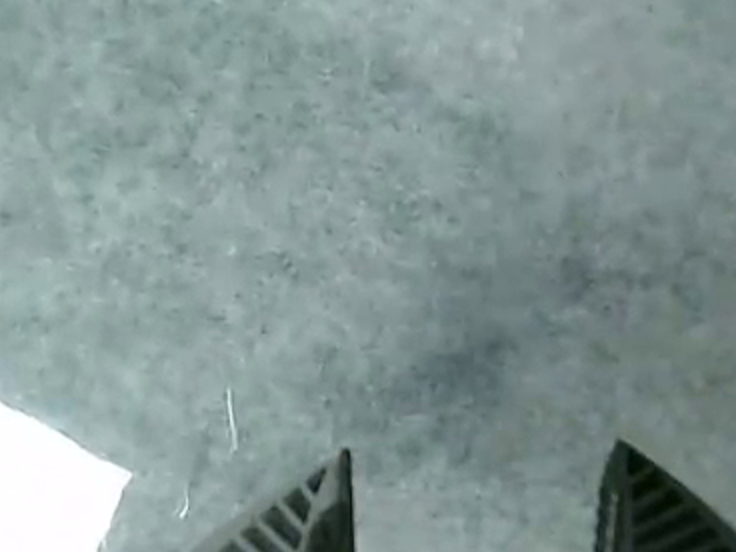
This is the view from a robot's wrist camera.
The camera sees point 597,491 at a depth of 16.9 cm.
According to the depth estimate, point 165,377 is 16.5 cm from the camera.
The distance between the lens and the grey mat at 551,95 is 16.4 cm.
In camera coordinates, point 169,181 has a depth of 16.3 cm.
